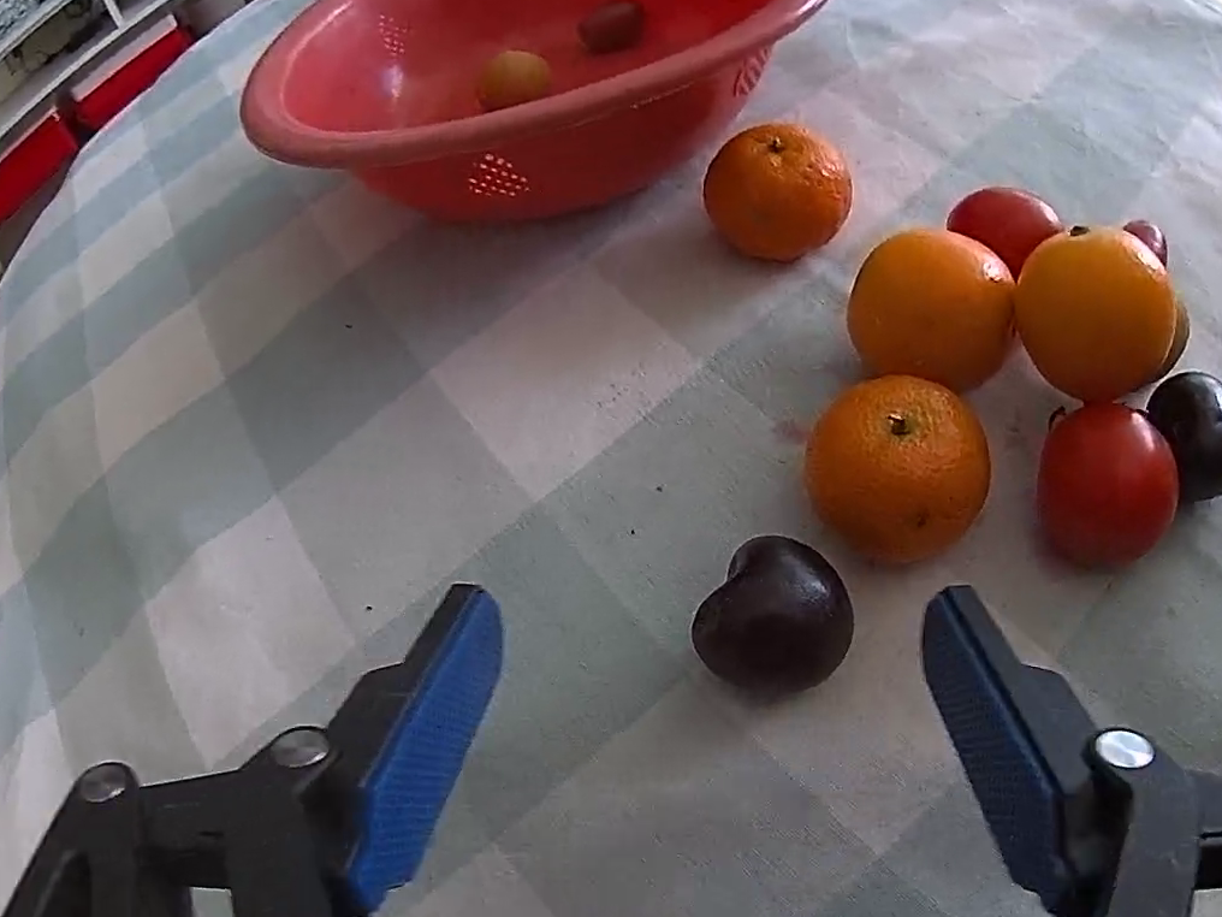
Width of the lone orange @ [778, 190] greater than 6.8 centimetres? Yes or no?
no
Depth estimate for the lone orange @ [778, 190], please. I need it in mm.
183 millimetres
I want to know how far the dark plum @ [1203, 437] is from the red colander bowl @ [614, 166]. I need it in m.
0.158 metres
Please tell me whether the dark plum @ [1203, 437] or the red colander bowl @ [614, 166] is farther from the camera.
the red colander bowl
